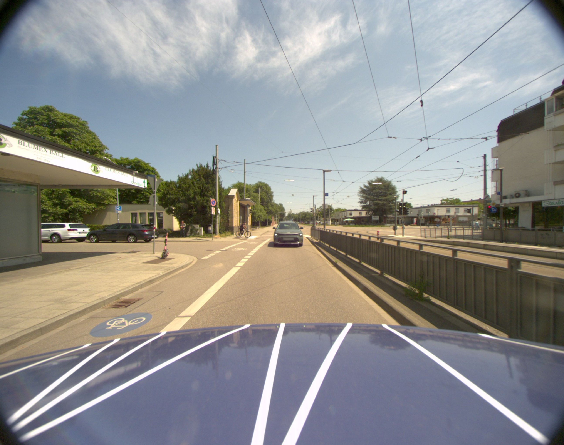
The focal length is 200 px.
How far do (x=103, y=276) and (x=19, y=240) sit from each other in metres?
3.41

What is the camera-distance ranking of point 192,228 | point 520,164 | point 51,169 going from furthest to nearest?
point 520,164 > point 192,228 > point 51,169

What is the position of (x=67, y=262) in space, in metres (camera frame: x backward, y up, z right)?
(-7.56, -1.44, -8.25)

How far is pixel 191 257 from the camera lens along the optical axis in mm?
9613

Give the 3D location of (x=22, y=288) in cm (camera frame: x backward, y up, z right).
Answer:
(-478, -155, -629)

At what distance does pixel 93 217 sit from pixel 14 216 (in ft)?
70.0

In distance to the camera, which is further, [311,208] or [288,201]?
[288,201]

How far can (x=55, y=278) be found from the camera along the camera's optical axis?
5667 millimetres

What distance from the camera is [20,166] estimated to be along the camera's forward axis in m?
5.41

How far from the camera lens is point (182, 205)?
17515 mm

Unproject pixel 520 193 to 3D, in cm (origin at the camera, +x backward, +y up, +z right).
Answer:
(-1913, 302, 2291)

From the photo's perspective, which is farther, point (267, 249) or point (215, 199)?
point (215, 199)

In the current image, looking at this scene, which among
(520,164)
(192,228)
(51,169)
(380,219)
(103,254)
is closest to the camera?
(51,169)

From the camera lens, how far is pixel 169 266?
7.36 m

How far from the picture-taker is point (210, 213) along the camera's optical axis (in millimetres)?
18540

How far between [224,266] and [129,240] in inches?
416

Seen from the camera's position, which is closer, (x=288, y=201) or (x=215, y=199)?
(x=215, y=199)

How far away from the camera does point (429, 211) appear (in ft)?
225

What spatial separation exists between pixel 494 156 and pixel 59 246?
4202 centimetres

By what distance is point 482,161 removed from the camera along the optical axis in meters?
20.1

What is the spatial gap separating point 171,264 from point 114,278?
2.20 m

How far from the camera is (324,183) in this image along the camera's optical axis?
12606mm

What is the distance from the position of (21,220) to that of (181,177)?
41.5 feet
